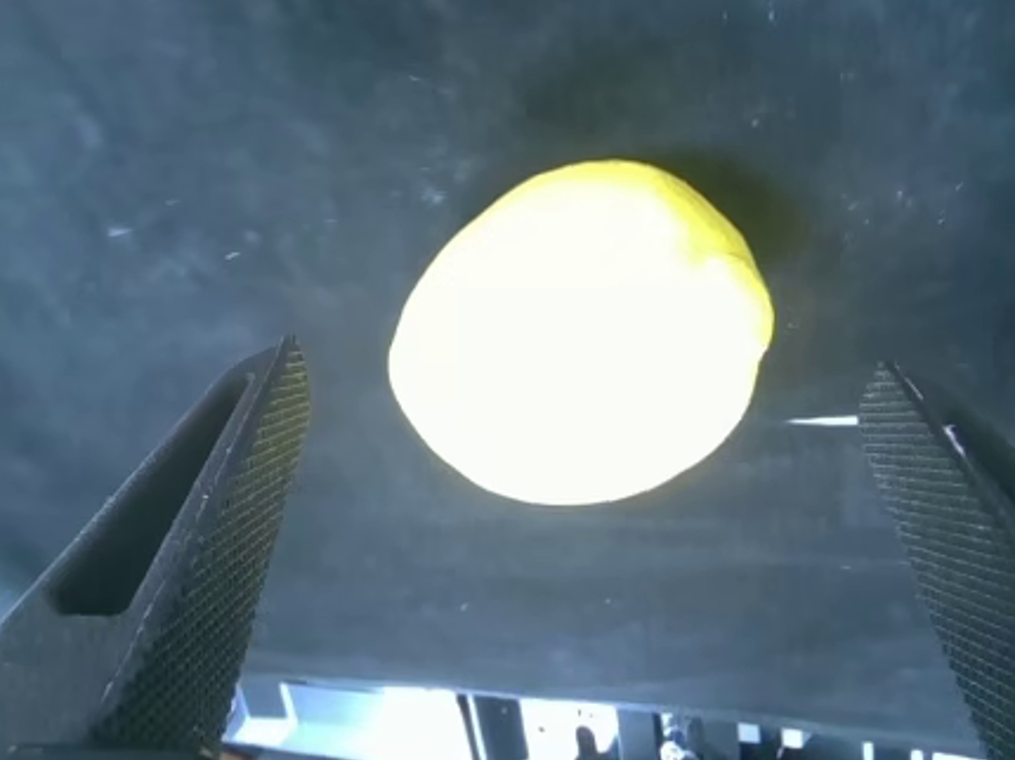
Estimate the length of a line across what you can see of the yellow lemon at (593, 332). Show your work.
Real size ≈ 6.8 cm
Edges: (458, 468), (715, 211)
Size in the image = √((715 − 458)² + (468 − 211)²) = 363 px
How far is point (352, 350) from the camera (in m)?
0.21
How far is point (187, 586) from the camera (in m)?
0.08
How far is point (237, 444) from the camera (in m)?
0.10
